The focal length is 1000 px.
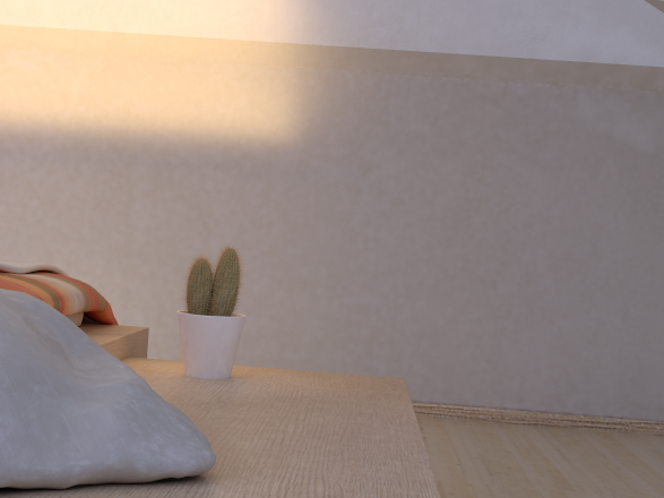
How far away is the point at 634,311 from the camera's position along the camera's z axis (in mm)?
3658

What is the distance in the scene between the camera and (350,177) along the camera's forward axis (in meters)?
3.69

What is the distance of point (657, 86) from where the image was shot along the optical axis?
12.0 feet

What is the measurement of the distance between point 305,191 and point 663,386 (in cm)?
149

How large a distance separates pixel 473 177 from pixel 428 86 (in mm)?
367

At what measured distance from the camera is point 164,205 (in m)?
3.72

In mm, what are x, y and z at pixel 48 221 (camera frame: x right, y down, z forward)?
(-1057, -102, 3731)

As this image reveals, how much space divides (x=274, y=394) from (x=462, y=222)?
1.91 meters

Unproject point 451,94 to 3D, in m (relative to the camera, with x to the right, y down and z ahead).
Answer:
(0.43, -0.56, 3.68)

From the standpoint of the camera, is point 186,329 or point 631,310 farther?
point 631,310

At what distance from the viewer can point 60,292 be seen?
2.10m

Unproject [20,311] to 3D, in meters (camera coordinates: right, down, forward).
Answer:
(-0.41, 0.08, 1.32)

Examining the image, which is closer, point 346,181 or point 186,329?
point 186,329

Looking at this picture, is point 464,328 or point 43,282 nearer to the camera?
point 43,282

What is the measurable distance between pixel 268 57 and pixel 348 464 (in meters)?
2.57

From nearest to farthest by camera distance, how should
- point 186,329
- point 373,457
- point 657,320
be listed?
1. point 373,457
2. point 186,329
3. point 657,320

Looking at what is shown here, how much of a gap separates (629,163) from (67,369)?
9.37 feet

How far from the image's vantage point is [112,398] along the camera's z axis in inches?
45.5

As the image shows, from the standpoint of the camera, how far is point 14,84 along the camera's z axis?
12.3 feet

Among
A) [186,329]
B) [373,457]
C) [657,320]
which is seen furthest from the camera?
[657,320]

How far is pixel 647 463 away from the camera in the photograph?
3.08m

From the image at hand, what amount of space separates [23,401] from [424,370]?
2703mm

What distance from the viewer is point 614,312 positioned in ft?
12.0
